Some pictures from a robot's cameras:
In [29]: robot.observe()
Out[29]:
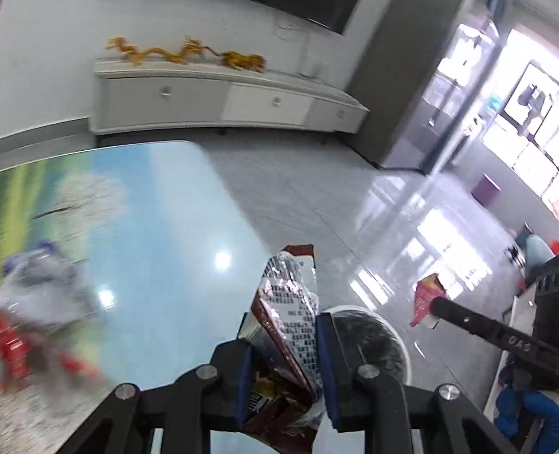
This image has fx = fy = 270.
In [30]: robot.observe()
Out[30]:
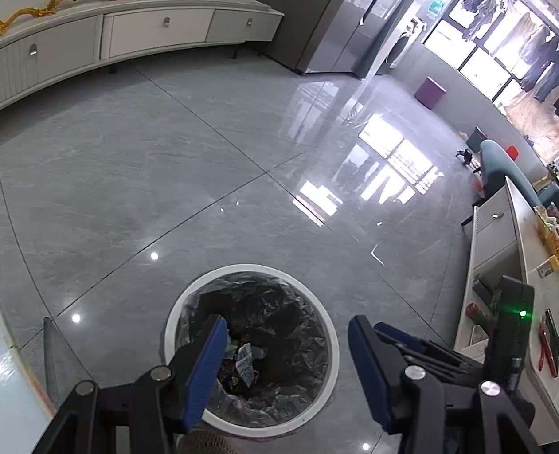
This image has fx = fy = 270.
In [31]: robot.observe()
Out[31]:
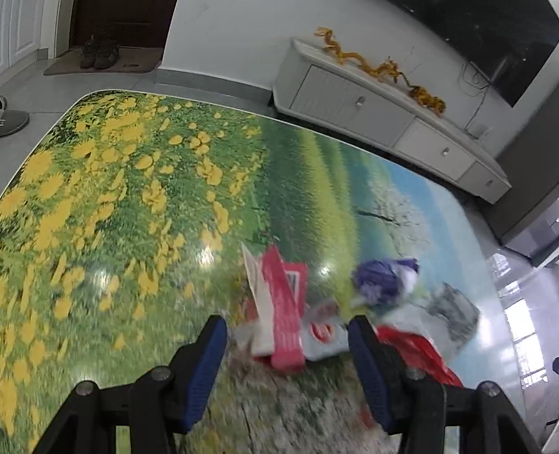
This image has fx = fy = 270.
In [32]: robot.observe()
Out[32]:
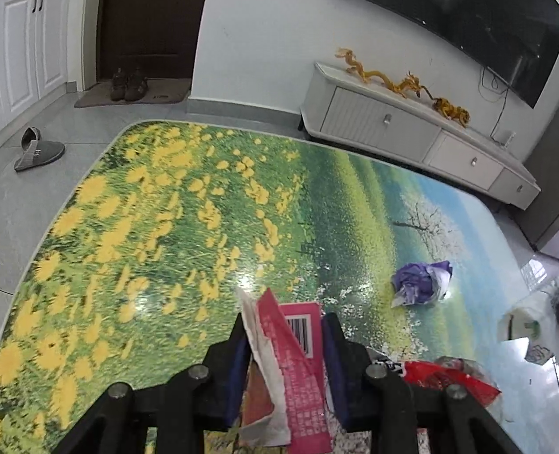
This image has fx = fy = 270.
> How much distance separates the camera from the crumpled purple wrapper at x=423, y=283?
About 191 millimeters from the camera.
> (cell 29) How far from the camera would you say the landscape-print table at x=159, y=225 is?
Looks like 278 millimeters.
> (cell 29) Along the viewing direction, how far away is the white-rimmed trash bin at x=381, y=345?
Maybe 514 millimeters.
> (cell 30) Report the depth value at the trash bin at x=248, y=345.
Somewhere near 417 millimeters.
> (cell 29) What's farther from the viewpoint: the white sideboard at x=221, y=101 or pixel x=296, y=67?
Pixel x=296, y=67 is the farther one.
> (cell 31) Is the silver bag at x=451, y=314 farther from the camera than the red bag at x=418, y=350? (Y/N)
Y
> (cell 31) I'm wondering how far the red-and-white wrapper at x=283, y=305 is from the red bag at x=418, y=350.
Best guess: 85 millimeters.
